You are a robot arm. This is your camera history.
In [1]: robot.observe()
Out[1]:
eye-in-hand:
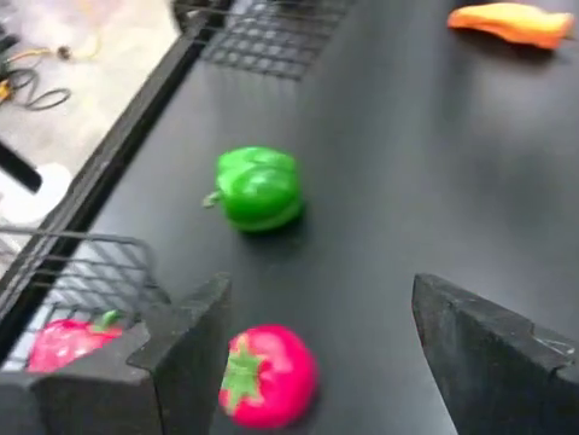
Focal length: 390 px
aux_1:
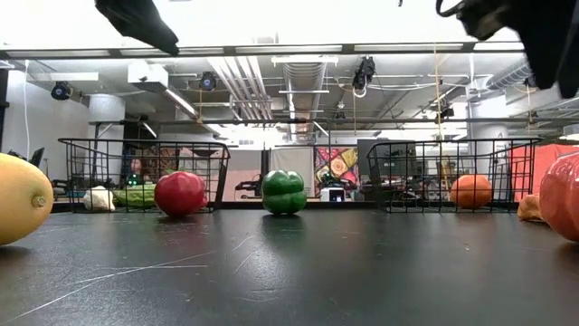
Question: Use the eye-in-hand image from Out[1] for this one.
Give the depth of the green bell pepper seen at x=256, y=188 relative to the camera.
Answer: approx. 13.4 inches

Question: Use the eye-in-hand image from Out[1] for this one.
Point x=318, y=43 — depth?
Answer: approx. 20.3 inches

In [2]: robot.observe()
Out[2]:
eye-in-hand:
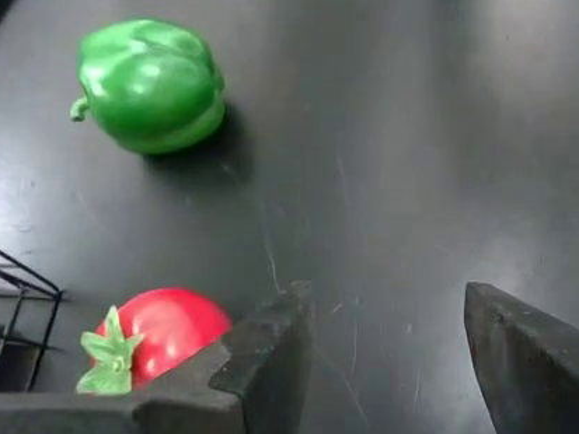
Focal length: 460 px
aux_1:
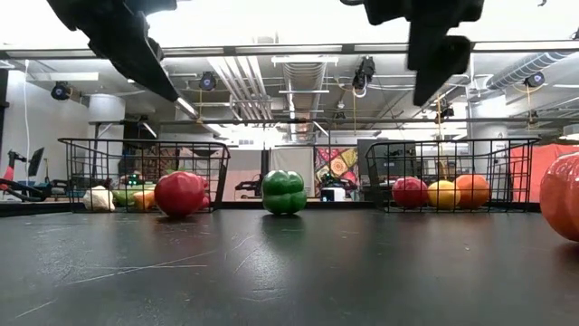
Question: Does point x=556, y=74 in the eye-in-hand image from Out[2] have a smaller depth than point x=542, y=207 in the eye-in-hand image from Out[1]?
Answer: yep

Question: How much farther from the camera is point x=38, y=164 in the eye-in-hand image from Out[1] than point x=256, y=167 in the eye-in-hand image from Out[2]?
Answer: 59.6 inches

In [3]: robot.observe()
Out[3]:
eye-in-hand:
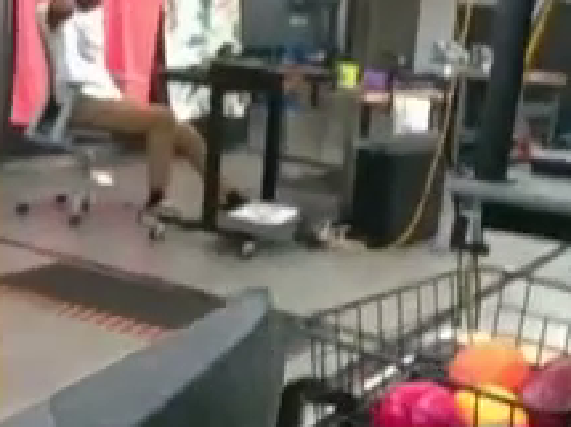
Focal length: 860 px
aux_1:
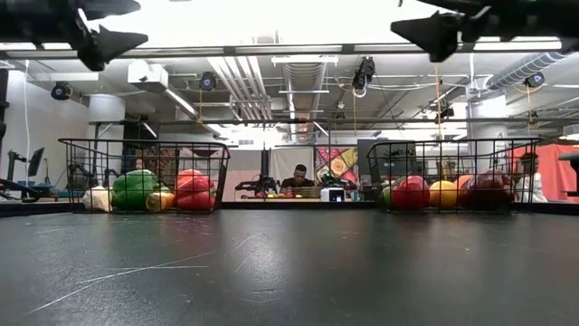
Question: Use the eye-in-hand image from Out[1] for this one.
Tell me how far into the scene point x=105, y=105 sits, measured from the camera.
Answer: approx. 75.6 inches

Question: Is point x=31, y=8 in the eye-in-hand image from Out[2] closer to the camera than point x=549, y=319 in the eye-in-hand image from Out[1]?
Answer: nope

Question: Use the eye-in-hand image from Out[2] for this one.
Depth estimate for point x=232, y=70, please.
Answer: approx. 13.2 inches

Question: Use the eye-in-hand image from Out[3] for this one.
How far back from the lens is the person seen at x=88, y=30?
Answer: approx. 209.7 inches

